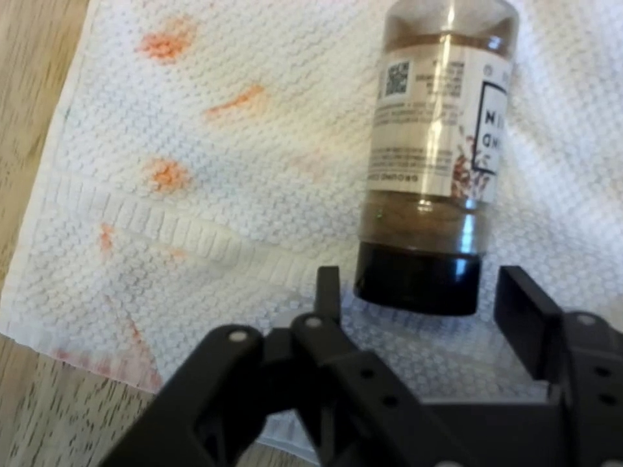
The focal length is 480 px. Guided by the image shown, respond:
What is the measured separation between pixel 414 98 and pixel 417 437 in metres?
0.112

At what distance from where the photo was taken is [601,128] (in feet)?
0.597

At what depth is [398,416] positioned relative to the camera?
0.082 meters

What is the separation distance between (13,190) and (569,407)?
218mm

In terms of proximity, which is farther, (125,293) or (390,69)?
(125,293)

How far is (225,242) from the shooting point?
0.196 metres

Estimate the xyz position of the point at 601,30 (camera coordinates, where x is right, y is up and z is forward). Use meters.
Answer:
(0.113, 0.079, 0.181)

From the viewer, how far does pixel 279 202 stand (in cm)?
19.2

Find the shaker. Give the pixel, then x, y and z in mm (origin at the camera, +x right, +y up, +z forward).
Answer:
(434,130), at (40, 33, 152)

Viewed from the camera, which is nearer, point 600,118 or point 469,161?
point 469,161

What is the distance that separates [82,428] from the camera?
0.684 ft

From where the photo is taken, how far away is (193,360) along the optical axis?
108 millimetres

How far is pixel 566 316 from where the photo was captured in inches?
4.83

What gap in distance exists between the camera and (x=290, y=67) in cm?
19.2

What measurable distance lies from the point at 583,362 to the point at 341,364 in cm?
5.0

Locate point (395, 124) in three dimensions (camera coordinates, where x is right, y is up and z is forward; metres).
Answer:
(0.028, 0.037, 0.159)

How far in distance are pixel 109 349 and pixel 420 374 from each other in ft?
0.423

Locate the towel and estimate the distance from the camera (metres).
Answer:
(280,155), 0.191 metres

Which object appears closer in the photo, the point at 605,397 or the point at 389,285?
the point at 605,397
